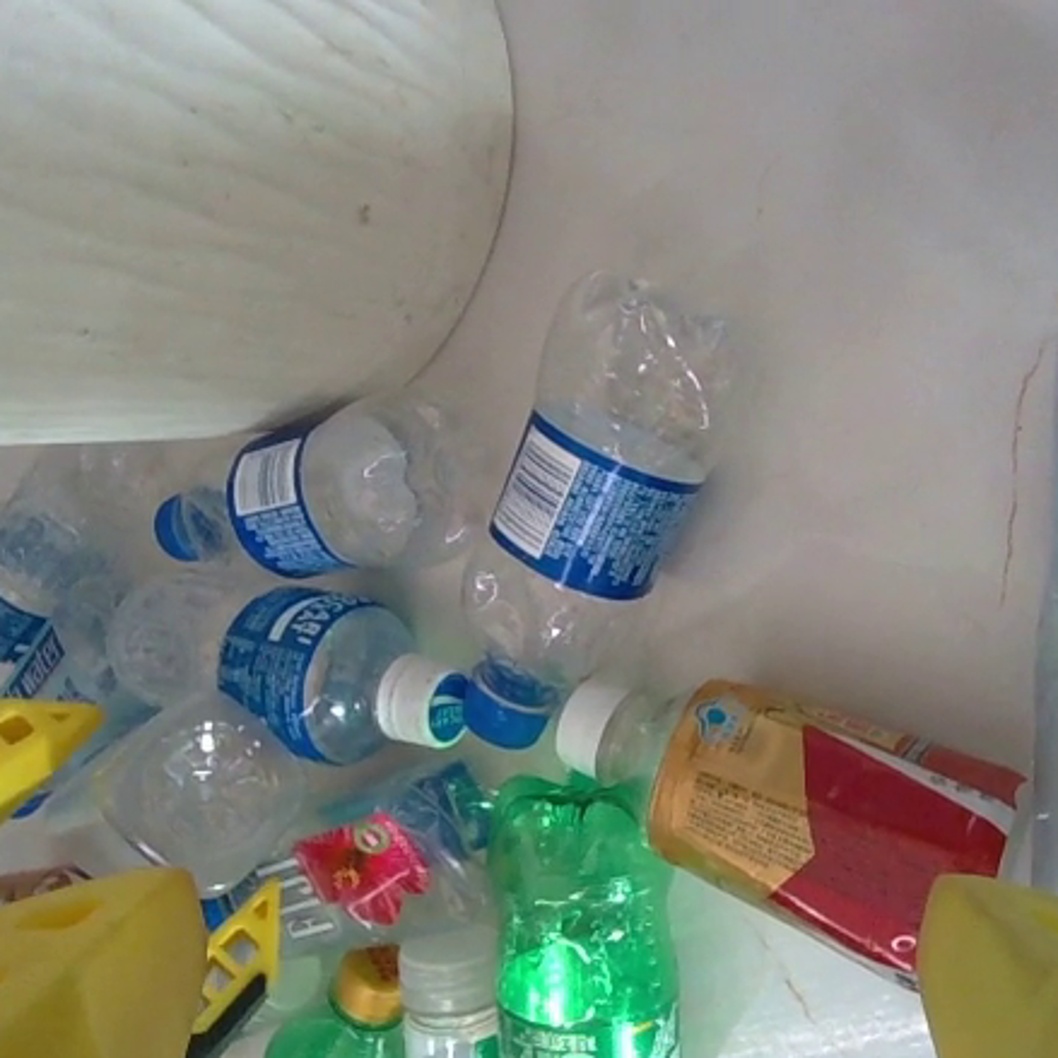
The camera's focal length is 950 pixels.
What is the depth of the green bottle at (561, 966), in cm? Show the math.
Physical span ≈ 5.9 cm
Edges: (498, 970), (676, 961)
Span in the image = √((676 - 498)² + (970 - 961)²) = 178 px
Distance = focal length · physical span / span in the image = 950 · 5.9 / 178 = 31.5 cm
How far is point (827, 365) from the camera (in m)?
0.288
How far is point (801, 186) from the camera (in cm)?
28.7
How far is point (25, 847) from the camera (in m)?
0.549
